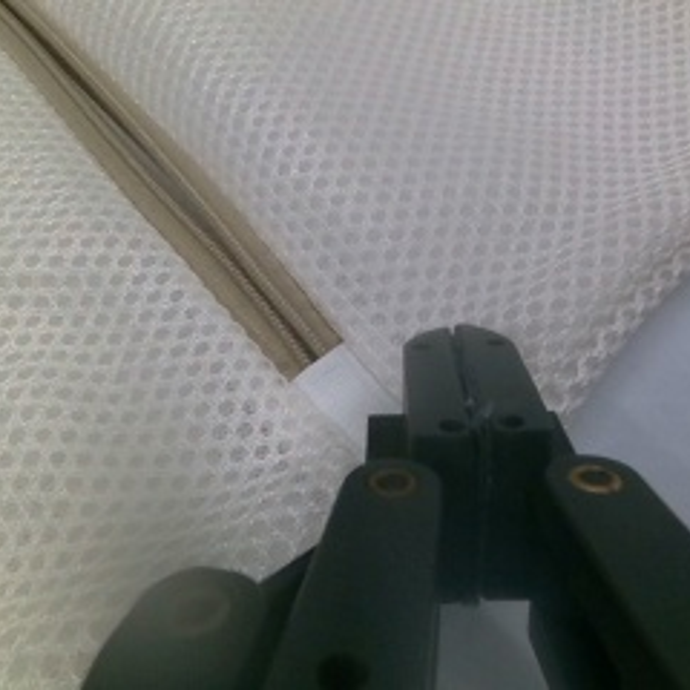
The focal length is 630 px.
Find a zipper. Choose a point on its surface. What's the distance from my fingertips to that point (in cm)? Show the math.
Where the fingertips would meet: at (448, 381), depth ≈ 11.2 cm
Zipper: at (165, 185), depth ≈ 13.0 cm
Ahead = object depth - fingertip depth = 13.0 - 11.2 = 1.8 cm
Right of the fingertips ≈ -5.7 cm
Down from the fingertips ≈ -4.0 cm
Straight-line distance = sqrt(ahead^2 + right^2 + down^2) = sqrt(1.8^2 + (-5.7)^2 + (-4.0)^2) = 7.2 cm
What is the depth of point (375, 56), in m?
0.15
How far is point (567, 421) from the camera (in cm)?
9.4
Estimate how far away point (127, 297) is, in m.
0.10
